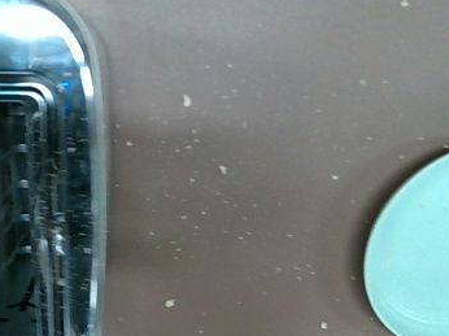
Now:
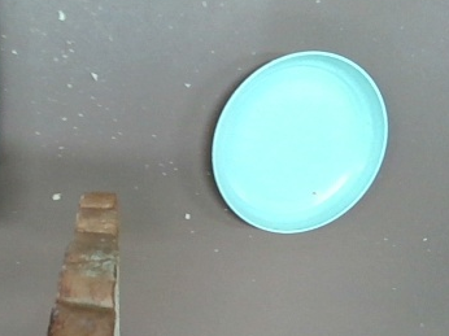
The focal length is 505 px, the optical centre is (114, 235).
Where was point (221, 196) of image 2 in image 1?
[370, 306]
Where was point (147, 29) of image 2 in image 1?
[289, 113]
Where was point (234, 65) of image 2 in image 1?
[395, 153]
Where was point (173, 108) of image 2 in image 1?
[315, 204]
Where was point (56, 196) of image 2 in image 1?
[169, 302]
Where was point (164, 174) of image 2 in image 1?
[299, 278]
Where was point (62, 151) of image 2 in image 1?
[179, 252]
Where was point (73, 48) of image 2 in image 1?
[198, 138]
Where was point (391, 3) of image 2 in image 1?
out of view
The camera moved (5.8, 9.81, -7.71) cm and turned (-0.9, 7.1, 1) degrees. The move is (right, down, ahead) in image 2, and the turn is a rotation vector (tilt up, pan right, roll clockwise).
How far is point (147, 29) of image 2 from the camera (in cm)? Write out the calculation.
Match in image 1: (289, 113)
Lens distortion: small
Without the rotation = (289, 113) rotated by (0.9, -7.1, -1) degrees = (220, 106)
Parallax in y = 106 − 29 = 77 px
Pixels from centre = 106 − 235 = -129 px
Depth = (focal length × move down − pixels from centre × move ahead) / parallax = (505 × 9.81 − (-129) × (-7.71)) / 77 = (4954.05 − 994.59) / 77 = 3959.46 / 77 = 51.4 cm
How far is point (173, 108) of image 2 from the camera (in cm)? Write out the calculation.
Match in image 1: (315, 204)
Lens distortion: small
Without the rotation = (315, 204) rotated by (0.9, -7.1, -1) degrees = (245, 195)
Parallax in y = 195 − 108 = 87 px
Pixels from centre = 195 − 235 = -40 px
Depth = (focal length × move down − pixels from centre × move ahead) / parallax = (505 × 9.81 − (-40) × (-7.71)) / 87 = (4954.05 − 308.4) / 87 = 4645.65 / 87 = 53.4 cm
